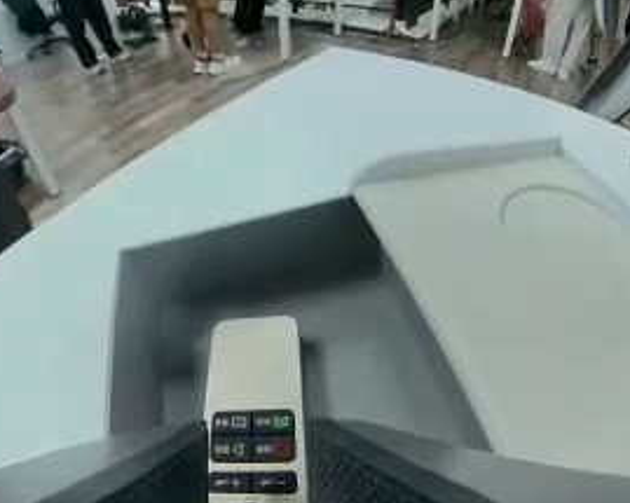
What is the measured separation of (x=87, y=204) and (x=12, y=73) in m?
4.841

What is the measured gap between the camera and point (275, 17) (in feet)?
11.579

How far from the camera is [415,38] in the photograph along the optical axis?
3019 mm

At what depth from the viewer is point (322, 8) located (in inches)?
132.02

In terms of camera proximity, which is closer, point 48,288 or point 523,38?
point 48,288

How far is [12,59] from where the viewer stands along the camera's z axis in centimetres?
334.5

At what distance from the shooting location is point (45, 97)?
7.792ft

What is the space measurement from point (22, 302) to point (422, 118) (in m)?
0.426

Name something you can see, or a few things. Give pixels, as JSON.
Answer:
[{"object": "pale lid", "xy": [570, 277]}, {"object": "open grey box", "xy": [218, 272]}]

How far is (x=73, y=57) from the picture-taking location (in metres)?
3.119

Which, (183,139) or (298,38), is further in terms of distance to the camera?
(298,38)

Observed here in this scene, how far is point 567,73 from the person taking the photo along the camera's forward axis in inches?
99.49

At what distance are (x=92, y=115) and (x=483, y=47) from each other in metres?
3.396

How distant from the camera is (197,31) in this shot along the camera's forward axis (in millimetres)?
2124

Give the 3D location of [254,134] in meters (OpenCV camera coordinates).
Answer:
(-0.061, -0.122, 0.352)

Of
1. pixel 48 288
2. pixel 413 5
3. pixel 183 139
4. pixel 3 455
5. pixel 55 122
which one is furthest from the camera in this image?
pixel 413 5

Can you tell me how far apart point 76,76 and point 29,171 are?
1.715m

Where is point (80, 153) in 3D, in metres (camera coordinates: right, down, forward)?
(-1.336, -0.577, 1.725)
